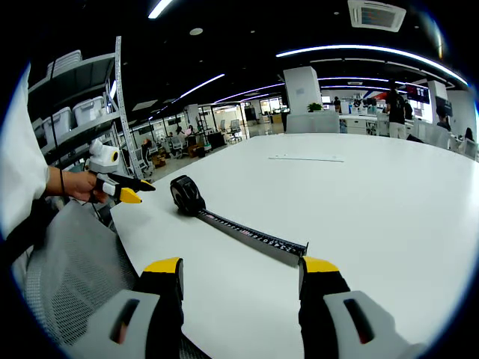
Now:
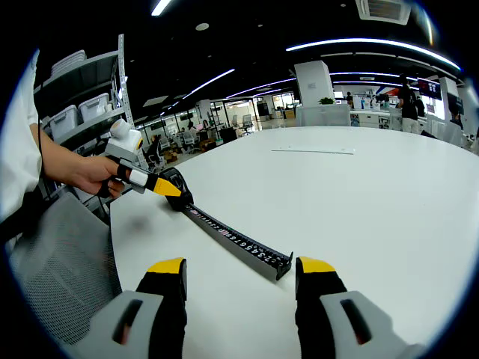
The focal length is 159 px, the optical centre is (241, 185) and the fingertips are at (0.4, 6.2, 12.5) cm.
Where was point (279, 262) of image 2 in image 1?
[298, 251]
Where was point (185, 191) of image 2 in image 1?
[198, 197]
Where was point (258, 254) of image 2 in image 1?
[280, 247]
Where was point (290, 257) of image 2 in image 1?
[306, 246]
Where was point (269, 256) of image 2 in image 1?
[289, 248]
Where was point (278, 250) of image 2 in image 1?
[295, 242]
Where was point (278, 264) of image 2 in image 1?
[298, 252]
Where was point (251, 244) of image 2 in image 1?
[272, 240]
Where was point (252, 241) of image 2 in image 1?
[272, 237]
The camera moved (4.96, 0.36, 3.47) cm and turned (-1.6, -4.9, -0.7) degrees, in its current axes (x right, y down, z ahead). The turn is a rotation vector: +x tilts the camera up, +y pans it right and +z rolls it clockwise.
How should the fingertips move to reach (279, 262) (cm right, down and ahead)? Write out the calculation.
Match in image 1: (298, 251)
Lens distortion: too large to triangulate
Depth ≈ 14.1 cm
Right of the camera ≈ 3.8 cm
Down from the camera ≈ 7.7 cm
Offset = (right, down, depth) - fingertips = (3.8, 7.7, 14.1) - (0.4, 6.2, 12.5) = (3.4, 1.5, 1.6) cm
Between the fingers? no
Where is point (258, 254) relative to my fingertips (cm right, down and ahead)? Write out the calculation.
Match in image 1: (280, 247)
Lens distortion: small
With the camera's turn undone = (280, 247) rotated by (1.6, 4.9, 0.7) degrees = (294, 244)
Disparity in x = 294 - 258 = 36 px
Pixels from centre = 294 - 241 = 53 px
Depth = (focal length · move right - pixels from centre · move ahead) / disparity = (159 · 4.96 - 53 · 3.47) / 36 = (788.64 - 183.91) / 36 = 604.73 / 36 = 16.8 cm
Right of the camera ≈ 1.9 cm
Down from the camera ≈ 7.9 cm
Offset = (right, down, depth) - fingertips = (1.9, 7.9, 16.8) - (0.4, 6.2, 12.5) = (1.5, 1.7, 4.3) cm
Between the fingers? no
